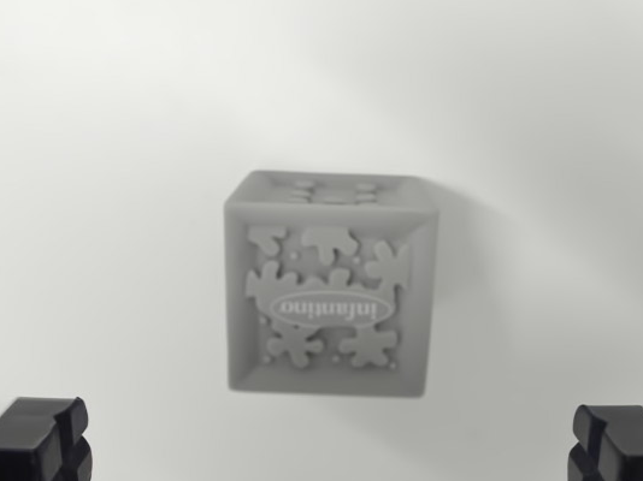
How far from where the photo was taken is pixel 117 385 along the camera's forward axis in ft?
0.74

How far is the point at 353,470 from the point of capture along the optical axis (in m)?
0.23

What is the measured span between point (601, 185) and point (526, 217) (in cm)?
2.6

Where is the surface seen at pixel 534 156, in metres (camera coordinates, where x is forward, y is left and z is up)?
(0.200, -0.070, 0.027)

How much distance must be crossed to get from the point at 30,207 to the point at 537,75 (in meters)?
0.17

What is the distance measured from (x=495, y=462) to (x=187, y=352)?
123mm

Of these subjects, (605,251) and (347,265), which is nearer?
(347,265)

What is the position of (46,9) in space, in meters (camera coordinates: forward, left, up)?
(0.192, 0.084, 0.071)

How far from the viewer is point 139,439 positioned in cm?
23.0

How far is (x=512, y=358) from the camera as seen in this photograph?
0.716 feet

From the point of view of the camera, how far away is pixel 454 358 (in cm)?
21.9

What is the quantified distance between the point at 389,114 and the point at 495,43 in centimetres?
3.9

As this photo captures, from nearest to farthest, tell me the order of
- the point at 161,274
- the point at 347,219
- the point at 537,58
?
the point at 347,219 → the point at 537,58 → the point at 161,274

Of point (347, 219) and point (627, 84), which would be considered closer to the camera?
point (347, 219)

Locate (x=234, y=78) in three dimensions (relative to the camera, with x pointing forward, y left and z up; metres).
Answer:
(0.196, 0.027, 0.051)

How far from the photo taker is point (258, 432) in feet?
0.75

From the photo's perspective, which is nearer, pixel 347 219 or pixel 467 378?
pixel 347 219

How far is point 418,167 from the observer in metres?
0.20

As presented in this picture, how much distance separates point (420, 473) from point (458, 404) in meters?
0.03

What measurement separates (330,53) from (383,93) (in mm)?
21

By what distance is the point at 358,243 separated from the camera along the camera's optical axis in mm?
156

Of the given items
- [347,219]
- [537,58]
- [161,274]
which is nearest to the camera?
[347,219]

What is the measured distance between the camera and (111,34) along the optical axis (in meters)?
0.19
